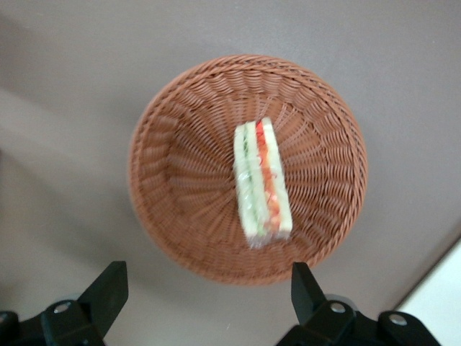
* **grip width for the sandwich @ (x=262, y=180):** 52 mm
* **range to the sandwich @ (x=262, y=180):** 298 mm
